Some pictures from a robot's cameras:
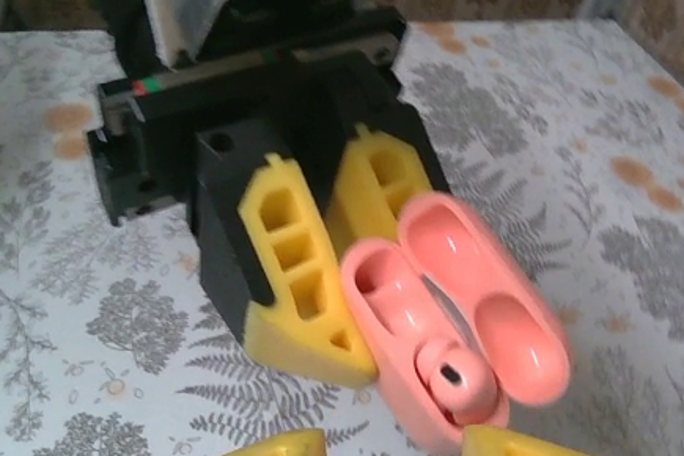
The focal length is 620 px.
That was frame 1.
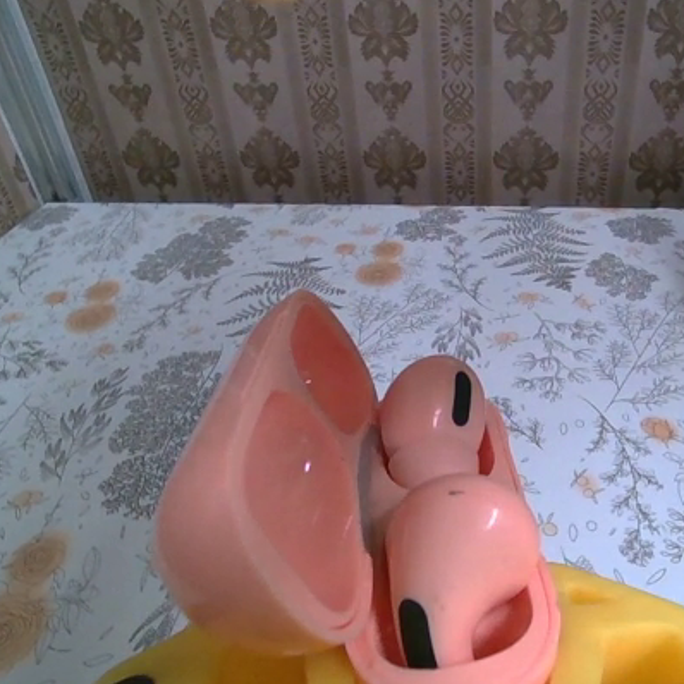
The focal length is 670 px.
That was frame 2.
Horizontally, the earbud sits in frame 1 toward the right.
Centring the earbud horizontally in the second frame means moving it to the left.
